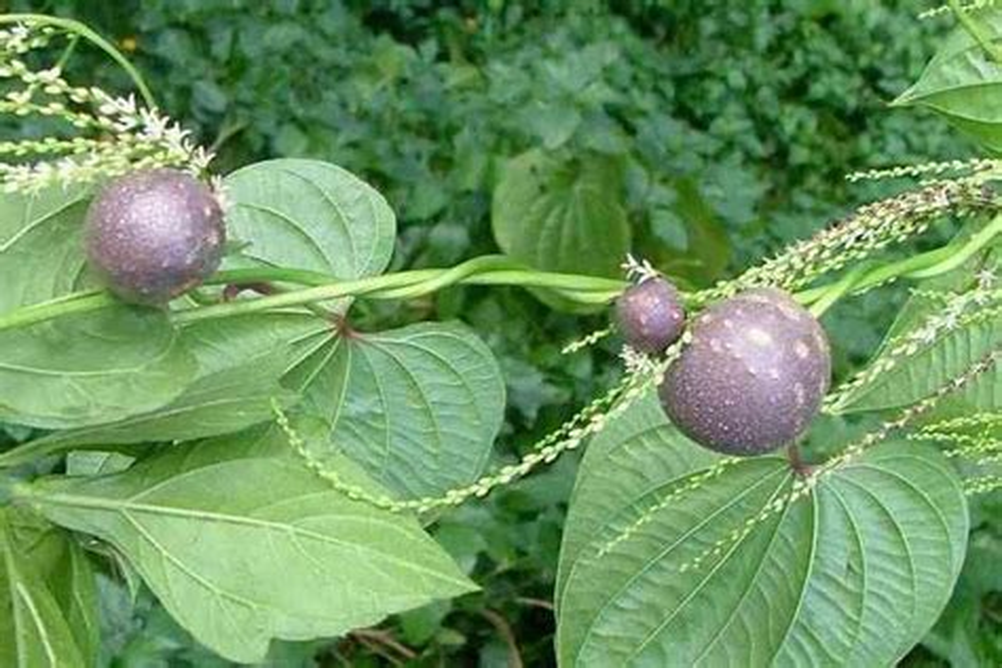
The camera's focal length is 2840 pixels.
estimated width of the round purple tuber at (749, 375): 3.6 cm
closer one (the round purple tuber at (749, 375), the dark green leaf in background at (309, 218)): the round purple tuber
the heart-shaped green leaf at (409, 404) breadth: 5.6 cm
estimated 3D distance, the large green leaf at (216, 385) to the heart-shaped green leaf at (409, 404): 9.8 cm
real distance the round purple tuber at (749, 375) to the dark green leaf in background at (309, 218): 21.3 cm
